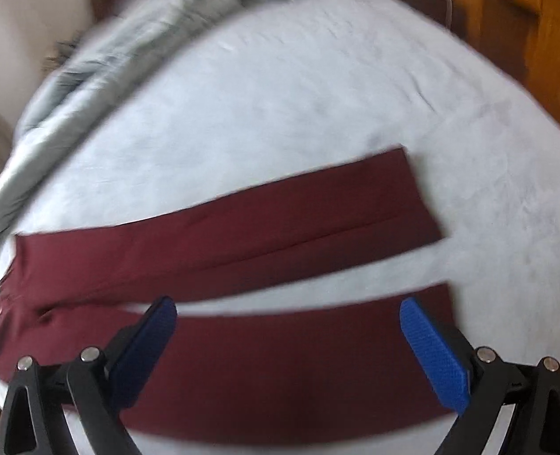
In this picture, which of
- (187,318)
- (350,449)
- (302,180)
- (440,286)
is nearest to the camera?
(350,449)

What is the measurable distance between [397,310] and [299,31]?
829mm

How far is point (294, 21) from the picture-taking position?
0.760 meters

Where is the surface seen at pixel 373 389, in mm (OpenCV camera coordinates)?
(81, 144, 199)

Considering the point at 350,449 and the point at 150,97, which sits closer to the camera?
the point at 350,449

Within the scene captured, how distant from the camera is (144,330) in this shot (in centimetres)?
8.6

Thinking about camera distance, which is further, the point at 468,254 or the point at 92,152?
the point at 92,152

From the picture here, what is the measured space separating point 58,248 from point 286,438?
0.527m

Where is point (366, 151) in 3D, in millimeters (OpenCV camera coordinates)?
(119, -105, 350)

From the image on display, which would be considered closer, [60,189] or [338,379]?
[338,379]

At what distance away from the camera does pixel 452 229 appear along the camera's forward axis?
255 millimetres

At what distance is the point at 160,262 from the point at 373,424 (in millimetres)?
312

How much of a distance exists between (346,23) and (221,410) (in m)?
0.966

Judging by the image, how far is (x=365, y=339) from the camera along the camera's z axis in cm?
22.6

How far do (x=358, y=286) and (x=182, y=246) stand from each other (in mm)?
223

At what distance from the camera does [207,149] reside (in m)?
0.461

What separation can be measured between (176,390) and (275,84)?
569 millimetres

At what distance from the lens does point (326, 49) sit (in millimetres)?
571

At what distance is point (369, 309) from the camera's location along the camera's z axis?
0.241 metres

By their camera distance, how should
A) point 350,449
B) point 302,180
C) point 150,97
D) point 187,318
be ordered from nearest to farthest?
point 350,449, point 187,318, point 302,180, point 150,97

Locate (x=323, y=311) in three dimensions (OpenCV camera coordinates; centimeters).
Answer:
(4.2, 8.1, 25.3)

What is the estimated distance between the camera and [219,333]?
0.265 m

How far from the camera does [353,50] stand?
1.761 ft
